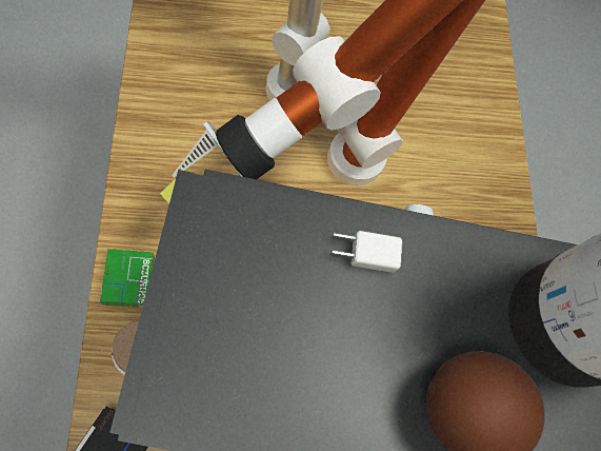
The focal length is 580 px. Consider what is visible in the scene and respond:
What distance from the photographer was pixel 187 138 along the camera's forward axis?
1.010 m

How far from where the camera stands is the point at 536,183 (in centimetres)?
220.4

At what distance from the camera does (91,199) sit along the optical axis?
1922 millimetres

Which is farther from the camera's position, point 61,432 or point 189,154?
point 61,432

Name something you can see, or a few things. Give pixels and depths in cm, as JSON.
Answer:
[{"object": "ball", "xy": [485, 409], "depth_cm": 32.6}, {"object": "box", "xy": [126, 277], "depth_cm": 88.4}, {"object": "plug", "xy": [373, 251], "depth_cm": 40.0}]

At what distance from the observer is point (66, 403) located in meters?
1.699

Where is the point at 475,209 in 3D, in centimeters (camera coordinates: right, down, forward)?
(30.8, -3.0, 104.8)

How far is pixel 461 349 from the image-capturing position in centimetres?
40.2

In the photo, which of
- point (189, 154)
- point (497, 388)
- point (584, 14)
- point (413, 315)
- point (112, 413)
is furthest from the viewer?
point (584, 14)

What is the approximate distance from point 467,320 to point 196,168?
26.60 inches

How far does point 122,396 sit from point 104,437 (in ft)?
1.680

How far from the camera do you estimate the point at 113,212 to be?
0.944 m

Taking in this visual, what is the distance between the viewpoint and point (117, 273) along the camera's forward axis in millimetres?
884

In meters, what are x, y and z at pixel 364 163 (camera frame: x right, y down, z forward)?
(0.102, -0.099, 0.937)

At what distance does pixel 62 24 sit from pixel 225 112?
1.451 m

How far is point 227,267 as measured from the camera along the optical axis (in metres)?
0.397

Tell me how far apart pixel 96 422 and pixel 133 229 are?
30.3 cm

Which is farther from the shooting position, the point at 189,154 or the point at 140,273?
the point at 140,273
